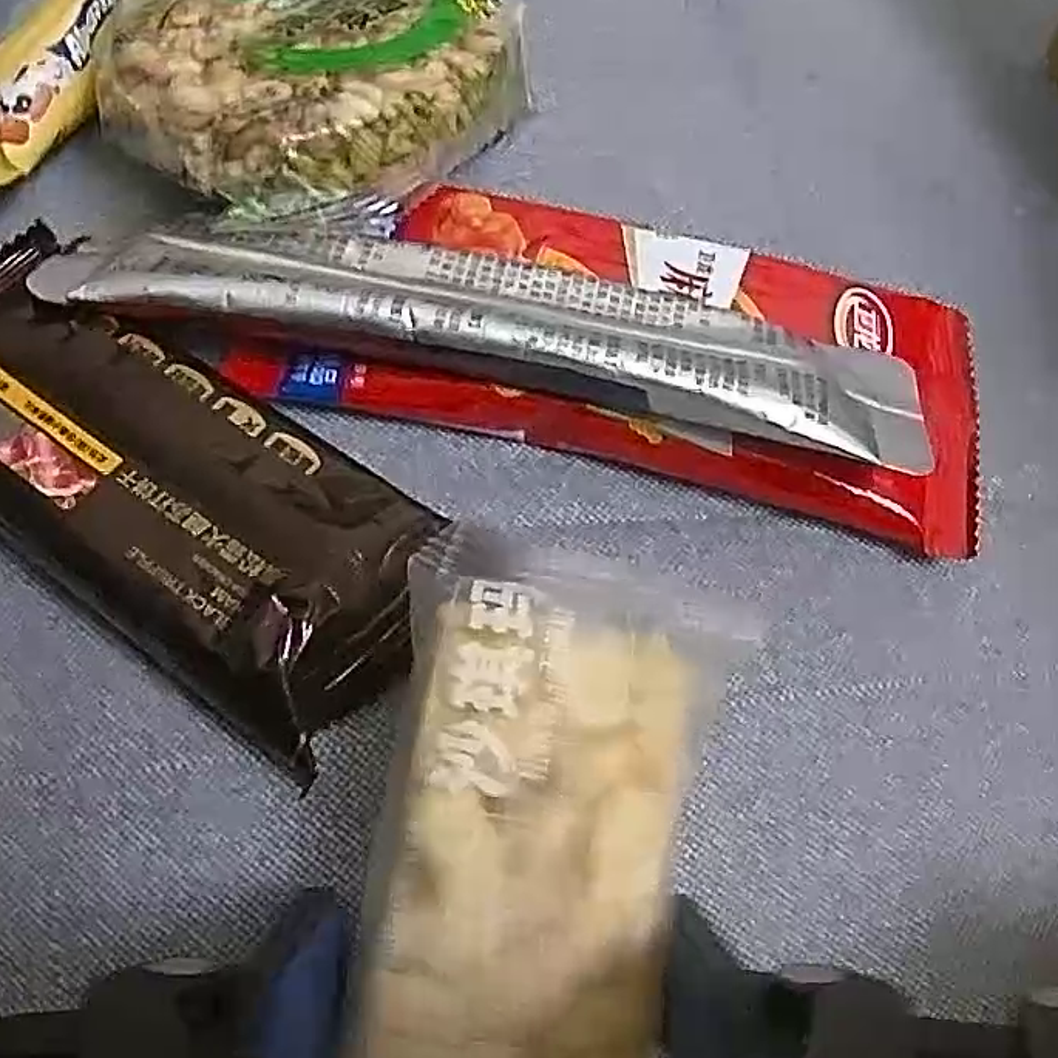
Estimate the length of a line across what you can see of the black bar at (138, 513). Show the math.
Physical size ≈ 4.3 cm
Endpoints: (74, 595), (236, 390)
Size in the image = √((236 − 74)² + (595 − 390)²) = 261 px
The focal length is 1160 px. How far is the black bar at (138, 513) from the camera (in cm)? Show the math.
Distance from the camera = focal length × physical size / size in the image = 1160 × 4.3 / 261 = 19.1 cm
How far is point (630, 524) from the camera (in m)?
0.202
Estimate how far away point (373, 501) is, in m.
0.180
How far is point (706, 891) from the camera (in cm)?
17.6
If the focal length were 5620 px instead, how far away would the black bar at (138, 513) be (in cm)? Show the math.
Distance from the camera = focal length × physical size / size in the image = 5620 × 4.3 / 261 = 92.6 cm
